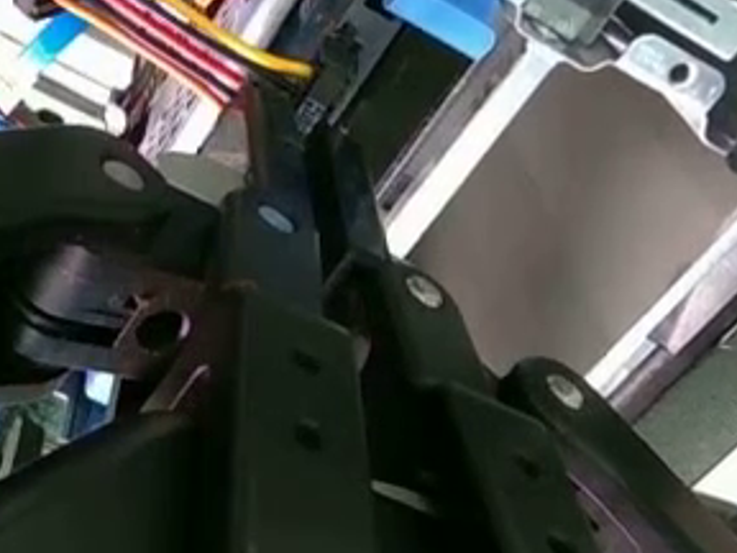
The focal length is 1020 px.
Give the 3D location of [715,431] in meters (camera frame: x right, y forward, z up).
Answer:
(0.057, 0.180, -0.026)

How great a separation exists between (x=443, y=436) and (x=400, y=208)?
0.250 ft

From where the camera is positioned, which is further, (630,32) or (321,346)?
(630,32)

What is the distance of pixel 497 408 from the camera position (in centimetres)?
10.7

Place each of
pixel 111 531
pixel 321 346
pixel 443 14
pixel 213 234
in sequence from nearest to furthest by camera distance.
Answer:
pixel 111 531
pixel 321 346
pixel 213 234
pixel 443 14

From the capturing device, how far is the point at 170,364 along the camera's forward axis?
108mm

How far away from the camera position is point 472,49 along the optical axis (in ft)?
0.492

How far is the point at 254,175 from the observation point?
13.3 cm

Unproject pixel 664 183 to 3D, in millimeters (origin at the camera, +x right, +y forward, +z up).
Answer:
(59, 216, 19)

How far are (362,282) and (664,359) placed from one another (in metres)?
0.069

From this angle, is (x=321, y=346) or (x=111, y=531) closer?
(x=111, y=531)

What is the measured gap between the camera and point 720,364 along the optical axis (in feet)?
0.564

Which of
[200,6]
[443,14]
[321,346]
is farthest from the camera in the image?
[200,6]

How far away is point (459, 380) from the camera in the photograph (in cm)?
11.6

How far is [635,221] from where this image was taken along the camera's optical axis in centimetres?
22.1

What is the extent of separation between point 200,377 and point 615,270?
5.54 inches

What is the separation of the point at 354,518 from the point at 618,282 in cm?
14.6

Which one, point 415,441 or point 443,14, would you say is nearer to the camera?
point 415,441

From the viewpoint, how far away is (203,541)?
7.7 cm

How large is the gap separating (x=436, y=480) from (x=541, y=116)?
7.77 inches

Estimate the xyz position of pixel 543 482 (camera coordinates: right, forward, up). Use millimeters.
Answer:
(16, 99, -19)

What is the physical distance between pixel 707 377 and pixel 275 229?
0.279ft

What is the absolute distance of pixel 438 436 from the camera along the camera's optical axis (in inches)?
4.11
